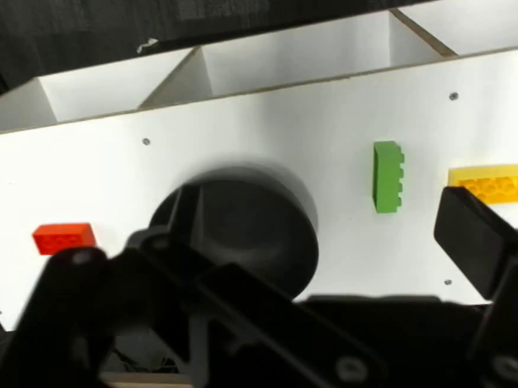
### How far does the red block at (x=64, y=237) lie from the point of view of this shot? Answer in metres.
0.508 metres or so.

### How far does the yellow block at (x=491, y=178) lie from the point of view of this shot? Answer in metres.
0.408 metres or so.

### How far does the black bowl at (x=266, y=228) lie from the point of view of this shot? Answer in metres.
0.466 metres or so.

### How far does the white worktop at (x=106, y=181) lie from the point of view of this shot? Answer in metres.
0.489 metres or so.

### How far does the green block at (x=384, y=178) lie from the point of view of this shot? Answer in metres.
0.413 metres or so.

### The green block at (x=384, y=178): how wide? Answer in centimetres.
Best guess: 2.9 centimetres.

